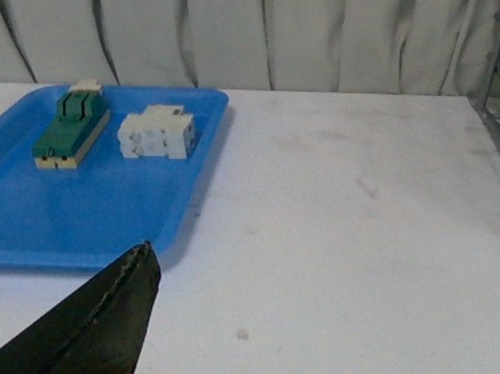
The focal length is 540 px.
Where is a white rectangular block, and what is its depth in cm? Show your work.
Position in the image: (157, 132)
Edge pixels: (118, 132), (195, 132)
Size in the image = 195 - 118 = 77 px
Real size: about 8.5 cm
Depth = focal length * real size / size in the image = 540 * 8.5 / 77 = 59.6 cm
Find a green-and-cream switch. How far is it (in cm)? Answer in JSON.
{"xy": [70, 126], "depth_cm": 61.2}
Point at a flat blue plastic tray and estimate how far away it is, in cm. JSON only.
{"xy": [11, 225], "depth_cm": 50.9}
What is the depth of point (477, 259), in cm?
47.8
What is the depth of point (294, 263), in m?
0.471
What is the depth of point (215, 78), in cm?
74.9
